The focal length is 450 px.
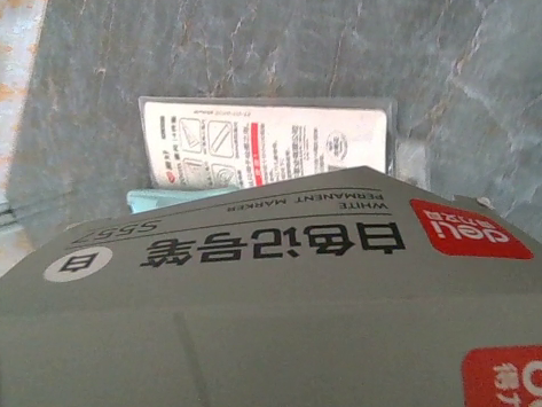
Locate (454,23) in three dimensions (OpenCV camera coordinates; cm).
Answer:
(8.3, -8.1, 19.0)

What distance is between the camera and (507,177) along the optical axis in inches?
7.75

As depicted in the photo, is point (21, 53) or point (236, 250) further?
point (21, 53)

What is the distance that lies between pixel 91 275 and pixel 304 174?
0.699 feet

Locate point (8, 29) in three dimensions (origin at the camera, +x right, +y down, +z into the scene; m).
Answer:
(-0.258, -0.172, 0.447)

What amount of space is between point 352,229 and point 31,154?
0.586 metres

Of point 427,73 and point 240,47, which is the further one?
point 240,47

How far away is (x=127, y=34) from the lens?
14.13 inches

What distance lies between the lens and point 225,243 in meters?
0.070

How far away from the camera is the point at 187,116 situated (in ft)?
1.076

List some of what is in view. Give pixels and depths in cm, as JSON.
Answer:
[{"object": "marker box", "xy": [279, 359], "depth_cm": 5.2}]

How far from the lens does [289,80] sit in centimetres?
26.4

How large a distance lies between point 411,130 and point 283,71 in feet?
0.290

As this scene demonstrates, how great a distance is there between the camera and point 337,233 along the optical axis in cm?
7.0

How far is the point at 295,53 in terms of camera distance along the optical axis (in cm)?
25.5

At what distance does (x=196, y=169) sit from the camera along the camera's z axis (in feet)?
1.110

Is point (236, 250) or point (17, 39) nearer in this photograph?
point (236, 250)

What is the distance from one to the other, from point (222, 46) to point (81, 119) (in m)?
0.225
